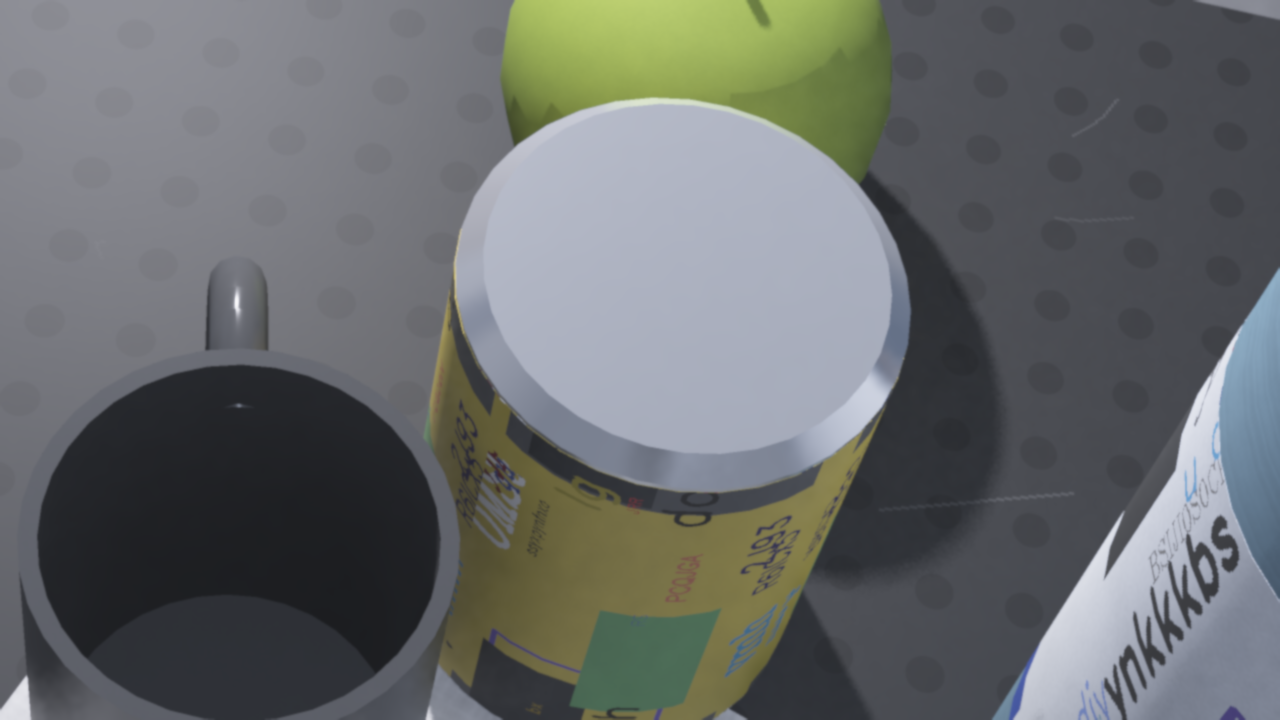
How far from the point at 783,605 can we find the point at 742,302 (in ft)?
0.236

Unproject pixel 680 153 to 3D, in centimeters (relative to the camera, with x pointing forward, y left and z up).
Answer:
(46.4, -0.7, 3.4)

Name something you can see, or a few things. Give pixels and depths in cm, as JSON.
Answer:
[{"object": "can", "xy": [653, 405], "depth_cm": 43.8}]

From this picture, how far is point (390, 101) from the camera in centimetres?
59.6

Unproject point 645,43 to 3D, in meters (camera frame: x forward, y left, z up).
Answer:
(0.530, -0.001, 0.059)

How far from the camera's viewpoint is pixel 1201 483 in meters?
0.402

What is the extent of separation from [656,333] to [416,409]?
12.4 cm

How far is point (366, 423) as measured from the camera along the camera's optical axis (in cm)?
46.0

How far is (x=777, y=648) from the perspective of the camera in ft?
1.784

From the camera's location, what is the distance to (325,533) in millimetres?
499

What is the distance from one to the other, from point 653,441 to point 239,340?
0.258 feet

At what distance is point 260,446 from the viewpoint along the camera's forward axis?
0.479 meters

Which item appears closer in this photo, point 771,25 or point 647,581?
point 647,581

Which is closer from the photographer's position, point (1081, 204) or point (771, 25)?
point (771, 25)

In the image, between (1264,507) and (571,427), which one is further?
(571,427)

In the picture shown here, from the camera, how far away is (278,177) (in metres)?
0.582

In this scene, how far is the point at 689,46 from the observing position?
0.529 metres

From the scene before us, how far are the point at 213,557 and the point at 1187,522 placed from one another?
189mm
